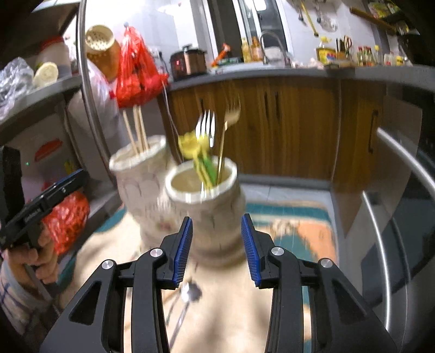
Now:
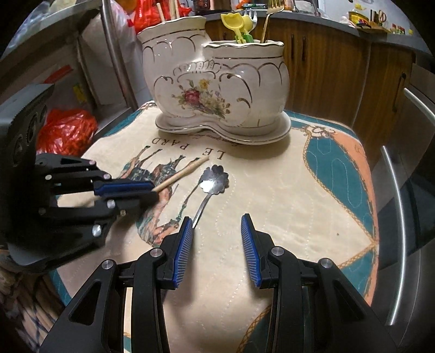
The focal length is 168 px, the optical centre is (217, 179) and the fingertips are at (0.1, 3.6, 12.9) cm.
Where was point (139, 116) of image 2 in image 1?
[126, 215]
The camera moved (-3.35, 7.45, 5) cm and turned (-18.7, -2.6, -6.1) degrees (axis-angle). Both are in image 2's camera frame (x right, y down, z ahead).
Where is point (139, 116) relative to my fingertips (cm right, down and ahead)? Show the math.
Match in image 1: (126, 215)
Lens distortion: too large to triangulate
Depth: about 28.2 cm
Right of the camera: about -15.1 cm
Down from the camera: about -12.2 cm
Offset = (right, down, depth) - fingertips = (-15.1, -12.2, 28.2) - (0.1, 3.6, 12.9) = (-15.2, -15.8, 15.3) cm
Would the fingertips close on that exact spot? no
